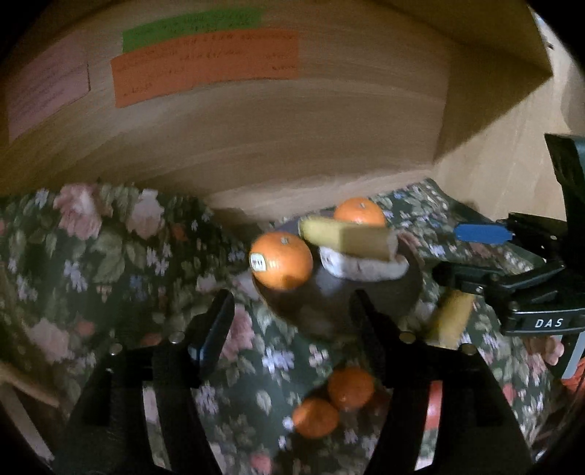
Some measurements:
Input: Moving the floral cloth seen at (x=100, y=264) toward the orange seen at (x=281, y=259): is that a move to the left or to the right in this view?
(A) left
(B) right
Output: B
Input: Is the gripper opening of 1 inch too narrow to fit around the orange seen at (x=281, y=259)?
(A) No
(B) Yes
Output: B
